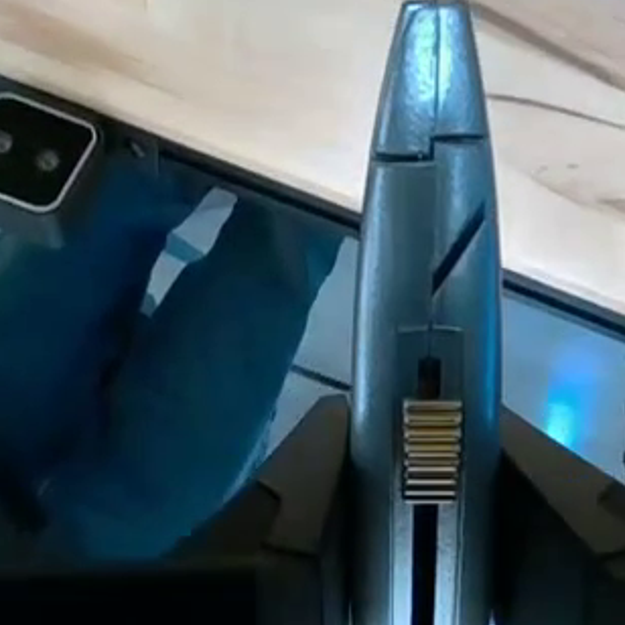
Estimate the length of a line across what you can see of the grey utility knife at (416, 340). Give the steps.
Physical size: about 1.7 cm
Opposite edges: (357, 339), (499, 342)
Apparent size = sqrt((499 - 357)^2 + (342 - 339)^2) = 142 px
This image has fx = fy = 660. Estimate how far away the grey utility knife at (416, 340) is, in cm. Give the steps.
Distance from the camera = focal length * physical size / apparent size = 660 * 1.7 / 142 = 7.9 cm
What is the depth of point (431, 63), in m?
0.077
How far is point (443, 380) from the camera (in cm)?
7.8
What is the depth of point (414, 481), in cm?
7.8
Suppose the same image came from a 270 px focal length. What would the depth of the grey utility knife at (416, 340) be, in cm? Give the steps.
Distance from the camera = focal length * physical size / apparent size = 270 * 1.7 / 142 = 3.2 cm
